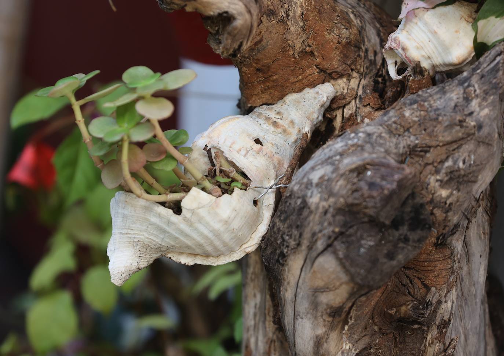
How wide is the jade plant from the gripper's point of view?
My estimate is 3.4in.
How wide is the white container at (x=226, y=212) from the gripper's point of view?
My estimate is 2.9in.
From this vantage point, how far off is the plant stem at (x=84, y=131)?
Roughly 15.6in.
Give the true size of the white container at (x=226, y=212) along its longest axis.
Roughly 7.5in at its longest.
